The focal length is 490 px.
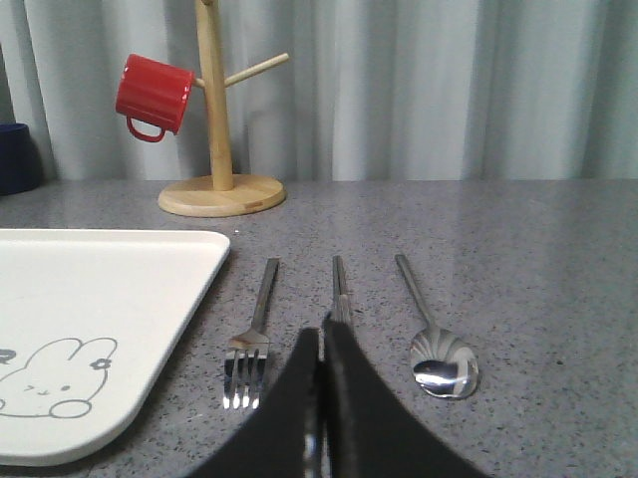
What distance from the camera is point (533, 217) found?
520 millimetres

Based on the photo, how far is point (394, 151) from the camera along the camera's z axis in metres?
0.672

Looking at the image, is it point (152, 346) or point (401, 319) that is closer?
point (152, 346)

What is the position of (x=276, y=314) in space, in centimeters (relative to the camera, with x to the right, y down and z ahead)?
(-2.7, 6.0, 33.9)

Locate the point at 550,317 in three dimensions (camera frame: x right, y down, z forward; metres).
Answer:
(0.158, 0.060, 0.333)

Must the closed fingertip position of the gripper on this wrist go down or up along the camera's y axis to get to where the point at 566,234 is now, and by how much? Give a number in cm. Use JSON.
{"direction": "up", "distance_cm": 2.5}

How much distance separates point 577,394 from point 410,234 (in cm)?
23.6

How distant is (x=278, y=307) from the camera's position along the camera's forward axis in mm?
348

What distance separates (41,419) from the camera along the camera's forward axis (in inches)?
9.57

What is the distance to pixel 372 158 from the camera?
0.664 m

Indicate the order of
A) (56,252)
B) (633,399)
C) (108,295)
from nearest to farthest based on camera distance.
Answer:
(633,399), (108,295), (56,252)

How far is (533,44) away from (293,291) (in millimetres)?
463

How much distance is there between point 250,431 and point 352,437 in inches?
0.59

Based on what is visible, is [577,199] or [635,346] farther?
[577,199]

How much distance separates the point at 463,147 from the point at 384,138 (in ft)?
0.342

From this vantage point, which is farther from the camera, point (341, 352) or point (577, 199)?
point (577, 199)

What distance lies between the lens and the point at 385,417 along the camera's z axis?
0.246 ft

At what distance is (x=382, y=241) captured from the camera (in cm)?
46.2

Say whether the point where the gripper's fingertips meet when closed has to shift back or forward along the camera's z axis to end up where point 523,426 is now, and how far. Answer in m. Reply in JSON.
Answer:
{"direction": "forward", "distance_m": 0.122}

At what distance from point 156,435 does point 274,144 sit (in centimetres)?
47.4

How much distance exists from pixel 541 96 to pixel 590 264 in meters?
0.302

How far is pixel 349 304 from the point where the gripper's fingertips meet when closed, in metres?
0.237

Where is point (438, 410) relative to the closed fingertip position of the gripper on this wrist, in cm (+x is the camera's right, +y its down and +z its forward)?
(5.9, 6.1, 13.4)

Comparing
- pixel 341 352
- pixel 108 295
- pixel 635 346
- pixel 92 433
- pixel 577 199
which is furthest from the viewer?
pixel 577 199

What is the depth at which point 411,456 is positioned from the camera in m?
0.065

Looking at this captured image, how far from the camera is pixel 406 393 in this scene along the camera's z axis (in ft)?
0.861

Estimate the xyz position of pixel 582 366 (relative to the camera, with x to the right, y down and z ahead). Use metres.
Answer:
(0.152, 0.079, 0.282)
